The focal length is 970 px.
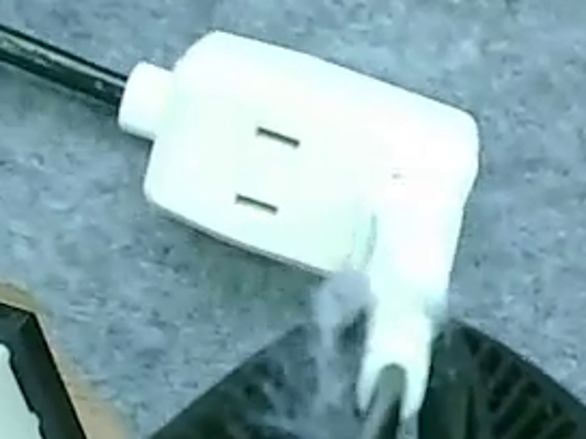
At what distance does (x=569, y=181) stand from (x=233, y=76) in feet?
0.179

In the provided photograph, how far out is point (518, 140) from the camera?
0.148 metres

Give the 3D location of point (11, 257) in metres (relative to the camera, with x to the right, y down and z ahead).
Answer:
(-0.046, 0.006, 0.174)

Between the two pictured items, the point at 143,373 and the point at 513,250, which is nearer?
the point at 513,250

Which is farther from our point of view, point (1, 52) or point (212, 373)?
point (212, 373)

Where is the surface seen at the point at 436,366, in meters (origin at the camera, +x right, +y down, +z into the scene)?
(0.017, 0.018, 0.117)

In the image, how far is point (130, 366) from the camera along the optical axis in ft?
0.592

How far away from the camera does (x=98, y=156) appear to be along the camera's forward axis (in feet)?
0.533

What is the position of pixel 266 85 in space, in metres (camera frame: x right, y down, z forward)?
(-0.004, -0.020, 0.143)

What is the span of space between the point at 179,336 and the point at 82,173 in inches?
1.31

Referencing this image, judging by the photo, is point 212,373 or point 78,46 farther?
point 212,373

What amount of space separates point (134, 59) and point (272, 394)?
0.067 metres

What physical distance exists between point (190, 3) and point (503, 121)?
0.165ft

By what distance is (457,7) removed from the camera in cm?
14.1

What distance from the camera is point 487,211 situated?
6.09 inches

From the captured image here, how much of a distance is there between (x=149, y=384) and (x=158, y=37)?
6.4 centimetres

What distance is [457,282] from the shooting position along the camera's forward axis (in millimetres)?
162

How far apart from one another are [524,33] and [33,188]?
0.273 ft

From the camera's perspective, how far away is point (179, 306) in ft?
0.568

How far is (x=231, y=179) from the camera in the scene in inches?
5.89

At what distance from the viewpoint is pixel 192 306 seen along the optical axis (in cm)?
17.3
